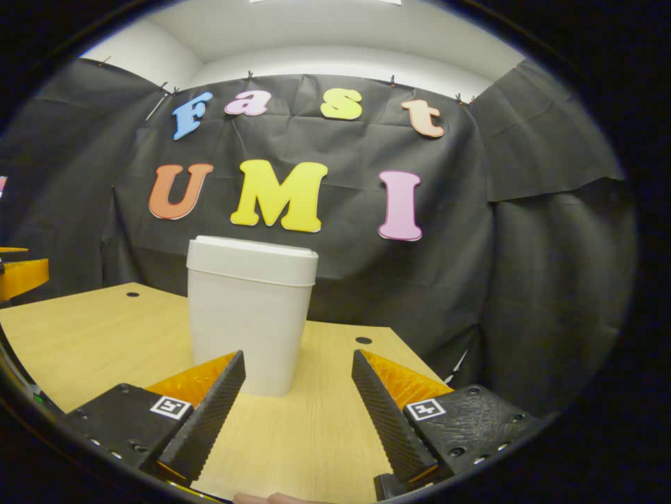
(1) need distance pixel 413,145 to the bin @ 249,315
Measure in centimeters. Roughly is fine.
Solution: 94
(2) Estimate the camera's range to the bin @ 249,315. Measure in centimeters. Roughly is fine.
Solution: 29
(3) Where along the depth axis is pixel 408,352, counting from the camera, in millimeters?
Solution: 597
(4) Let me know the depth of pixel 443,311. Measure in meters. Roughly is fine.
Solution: 0.81
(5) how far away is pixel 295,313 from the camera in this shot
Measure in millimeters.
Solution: 305
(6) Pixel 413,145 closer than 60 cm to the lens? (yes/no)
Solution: No
